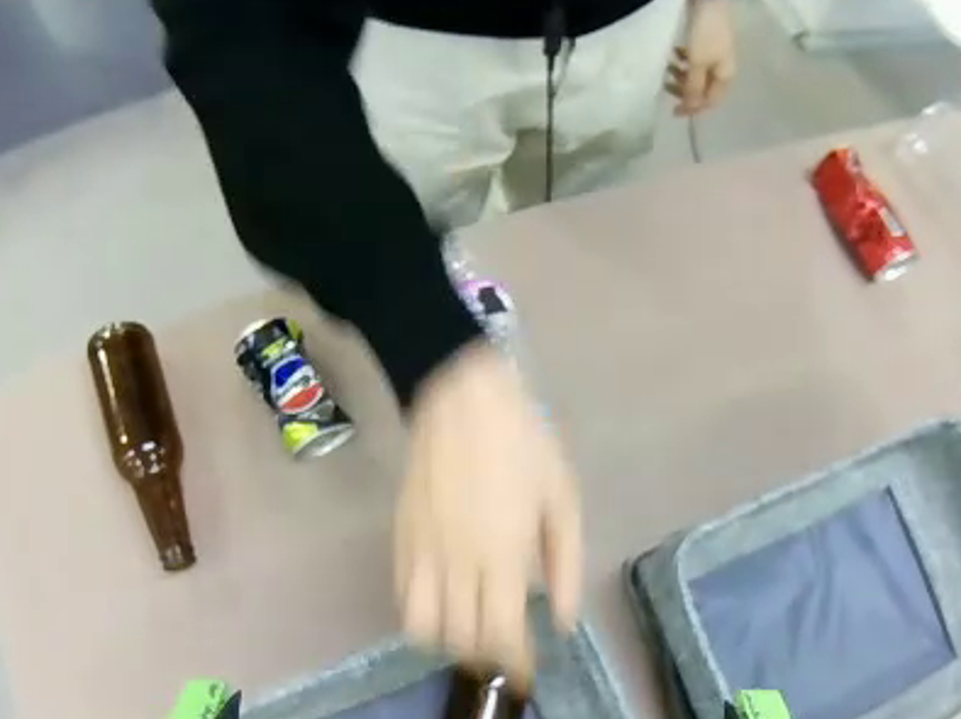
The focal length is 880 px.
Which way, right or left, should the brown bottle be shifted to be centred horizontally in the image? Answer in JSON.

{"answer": "right"}

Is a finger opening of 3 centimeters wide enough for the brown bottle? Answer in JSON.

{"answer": false}

